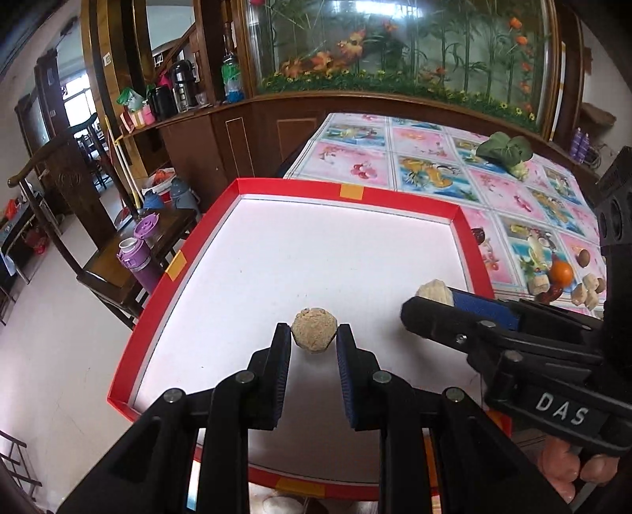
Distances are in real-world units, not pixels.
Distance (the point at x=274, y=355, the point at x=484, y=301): 0.116 m.
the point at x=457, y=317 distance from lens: 0.088 m.
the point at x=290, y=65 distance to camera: 0.977 m.
